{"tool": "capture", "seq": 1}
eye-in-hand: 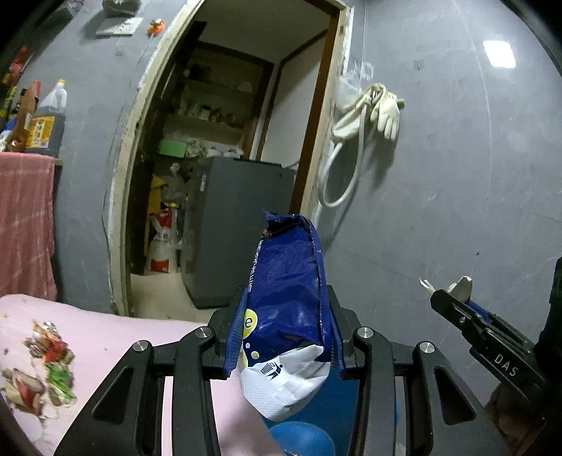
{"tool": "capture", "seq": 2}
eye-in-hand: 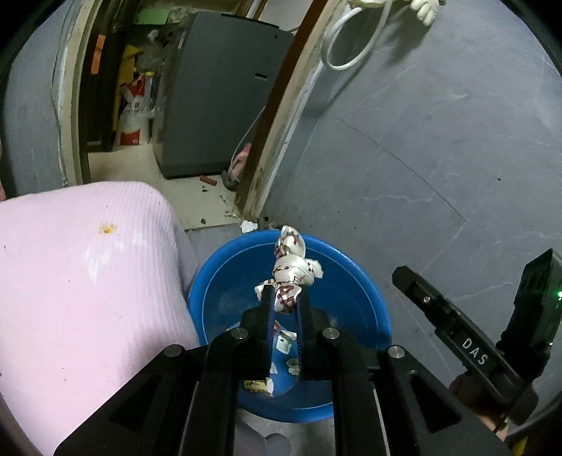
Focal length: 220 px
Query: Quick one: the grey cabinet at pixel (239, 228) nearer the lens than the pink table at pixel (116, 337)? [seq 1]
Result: No.
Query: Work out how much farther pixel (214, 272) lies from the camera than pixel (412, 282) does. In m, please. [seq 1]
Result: Approx. 0.54 m.
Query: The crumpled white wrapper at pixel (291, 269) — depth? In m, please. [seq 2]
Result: Approx. 0.14 m.
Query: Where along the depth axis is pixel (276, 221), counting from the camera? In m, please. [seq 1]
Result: Approx. 0.15 m.
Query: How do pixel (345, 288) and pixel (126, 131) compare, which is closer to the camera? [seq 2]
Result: Pixel (345, 288).
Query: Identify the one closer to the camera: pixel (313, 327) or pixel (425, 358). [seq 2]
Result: Pixel (313, 327).
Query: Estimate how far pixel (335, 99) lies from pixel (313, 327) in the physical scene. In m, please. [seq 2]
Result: Approx. 0.78 m.
